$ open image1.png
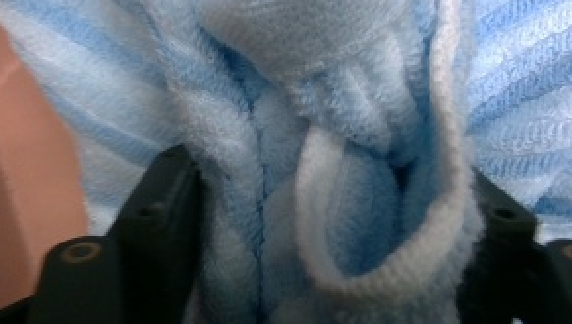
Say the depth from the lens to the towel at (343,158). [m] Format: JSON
{"result_m": 0.082}
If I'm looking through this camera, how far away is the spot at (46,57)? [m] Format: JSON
{"result_m": 0.090}
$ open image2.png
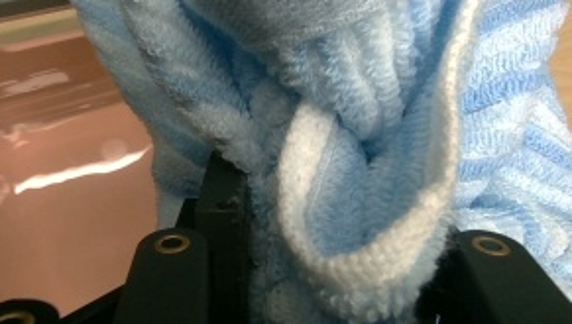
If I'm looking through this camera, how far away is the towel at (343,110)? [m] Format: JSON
{"result_m": 0.083}
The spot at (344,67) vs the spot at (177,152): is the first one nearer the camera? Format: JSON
{"result": true}
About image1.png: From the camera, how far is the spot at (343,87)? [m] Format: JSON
{"result_m": 0.079}
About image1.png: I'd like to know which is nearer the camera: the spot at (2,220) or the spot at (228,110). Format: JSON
{"result": "spot at (228,110)"}
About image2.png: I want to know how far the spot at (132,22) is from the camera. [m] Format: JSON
{"result_m": 0.083}
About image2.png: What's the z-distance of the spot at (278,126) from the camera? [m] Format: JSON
{"result_m": 0.088}
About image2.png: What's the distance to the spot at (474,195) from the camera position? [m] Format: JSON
{"result_m": 0.098}
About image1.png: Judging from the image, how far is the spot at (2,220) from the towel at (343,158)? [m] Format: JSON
{"result_m": 0.105}
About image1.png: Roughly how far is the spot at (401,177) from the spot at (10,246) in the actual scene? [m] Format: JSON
{"result_m": 0.114}
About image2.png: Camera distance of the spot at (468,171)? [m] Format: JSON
{"result_m": 0.095}
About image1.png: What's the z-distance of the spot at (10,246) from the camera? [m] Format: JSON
{"result_m": 0.124}
